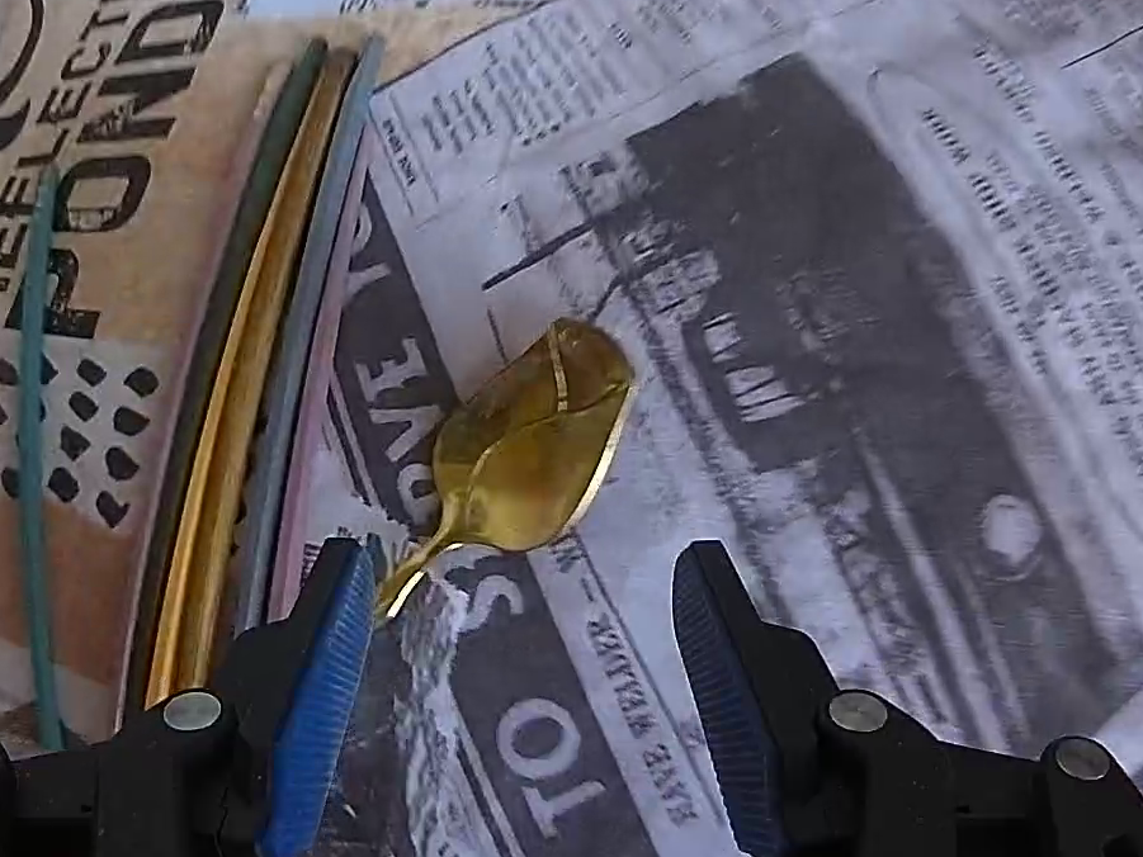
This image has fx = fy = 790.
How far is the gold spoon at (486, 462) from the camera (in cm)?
16.3
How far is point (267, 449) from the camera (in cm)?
16.5
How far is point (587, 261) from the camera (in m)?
0.167
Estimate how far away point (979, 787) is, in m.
0.063
